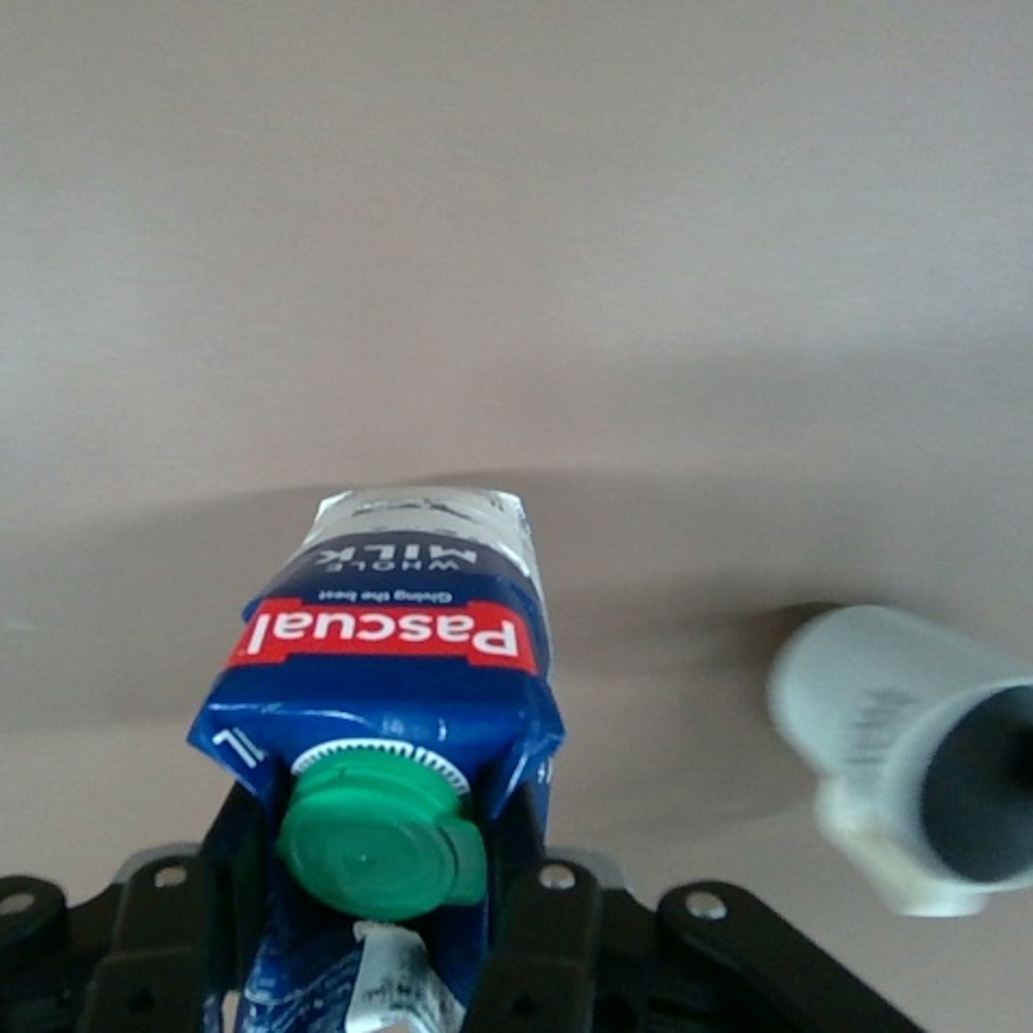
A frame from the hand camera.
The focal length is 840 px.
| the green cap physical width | 1.3 inches |
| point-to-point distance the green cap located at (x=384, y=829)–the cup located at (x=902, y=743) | 9.2 inches |
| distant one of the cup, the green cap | The cup |
